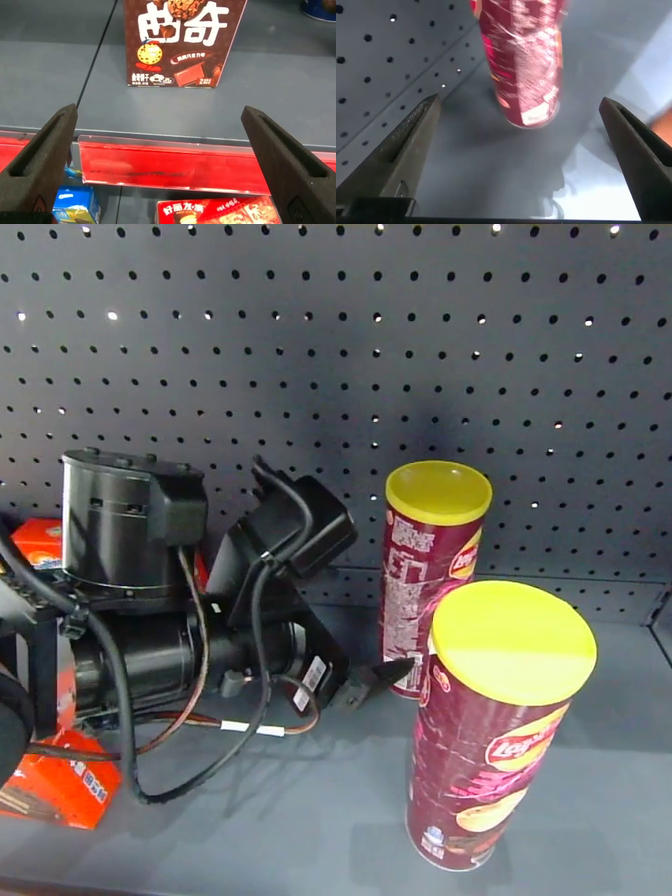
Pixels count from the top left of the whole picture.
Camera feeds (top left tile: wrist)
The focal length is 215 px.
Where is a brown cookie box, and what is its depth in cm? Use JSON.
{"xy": [182, 39], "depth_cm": 18.4}
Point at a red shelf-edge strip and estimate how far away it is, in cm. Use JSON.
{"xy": [199, 168], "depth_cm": 18.8}
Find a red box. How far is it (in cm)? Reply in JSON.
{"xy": [219, 214], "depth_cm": 45.5}
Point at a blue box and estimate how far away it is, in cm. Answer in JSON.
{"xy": [77, 205], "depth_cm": 52.1}
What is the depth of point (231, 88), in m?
0.22
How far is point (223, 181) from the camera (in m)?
0.20
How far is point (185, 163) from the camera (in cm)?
18.6
